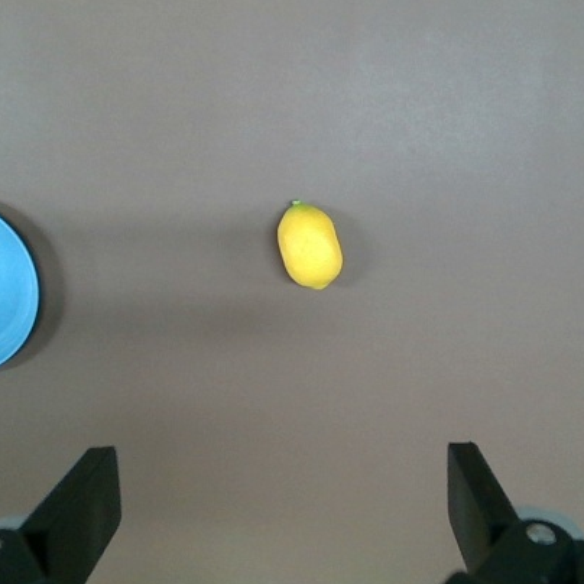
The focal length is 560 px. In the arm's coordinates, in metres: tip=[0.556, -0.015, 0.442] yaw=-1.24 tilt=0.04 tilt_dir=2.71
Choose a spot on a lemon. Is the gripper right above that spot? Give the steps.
Lemon: at (310, 246)
Going straight down, the gripper lands at: (317, 251)
Gap right in the picture ≈ -0.007 m
Gap up in the picture ≈ 0.004 m
Picture right, in the arm's axes = (cos(yaw), sin(yaw)) = (cos(-1.24), sin(-1.24)) = (0.325, -0.946)
Picture up, in the arm's axes = (-sin(yaw), cos(yaw)) = (0.946, 0.325)
Move = gap right × picture right + gap up × picture up = -0.007 × (0.325, -0.946) + 0.004 × (0.946, 0.325) = (0.002, 0.008) m
New position = tip + move = (0.556, -0.015) + (0.002, 0.008) = (0.558, -0.007) m
Length of the move = √(0.002² + 0.008²) = 0.008 m
Lined up (within 0.02 m)? 0.008 < 0.02, so yes
